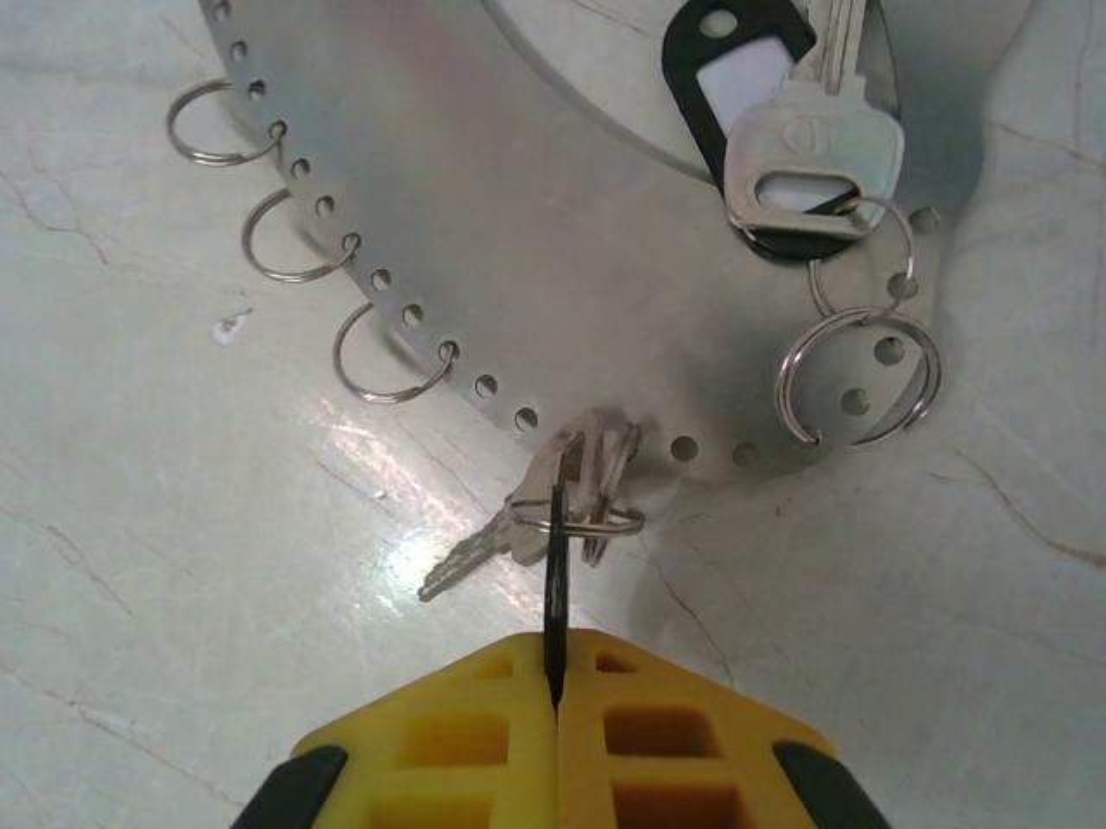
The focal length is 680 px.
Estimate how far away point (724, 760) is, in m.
0.060
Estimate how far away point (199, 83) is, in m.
0.143
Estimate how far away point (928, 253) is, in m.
0.104
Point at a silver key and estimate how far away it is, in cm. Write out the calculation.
Pixel: (819, 133)
Endpoints: (753, 110), (898, 123)
Apparent size = √((898 - 753)² + (123 - 110)²) = 146 px
True size ≈ 2.2 cm
Distance = focal length · true size / apparent size = 680 · 2.2 / 146 = 10.2 cm
